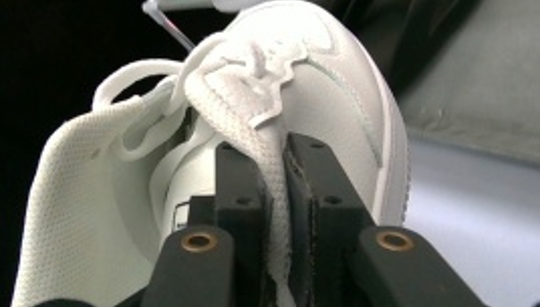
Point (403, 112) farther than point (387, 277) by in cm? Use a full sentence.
In this image, point (403, 112) is behind point (387, 277) by roughly 37.2 cm.
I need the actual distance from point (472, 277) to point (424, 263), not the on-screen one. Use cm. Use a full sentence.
The estimated distance from point (424, 263) to point (472, 277) is 29.7 cm.
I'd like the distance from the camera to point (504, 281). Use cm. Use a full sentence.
The z-distance from the camera to point (504, 281) is 31.7 cm.
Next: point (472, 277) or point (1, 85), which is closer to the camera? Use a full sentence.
Weighing point (472, 277) against point (1, 85) for camera distance, the nearer is point (472, 277).
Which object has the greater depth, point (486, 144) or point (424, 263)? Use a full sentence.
Depth comparison of point (486, 144) and point (424, 263): the farther is point (486, 144).
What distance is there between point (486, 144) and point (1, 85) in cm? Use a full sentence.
The 3D distance between point (486, 144) and point (1, 85) comes to 120.3 cm.
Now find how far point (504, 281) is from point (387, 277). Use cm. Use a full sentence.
Taking depth into account, point (387, 277) and point (504, 281) are 29.8 cm apart.
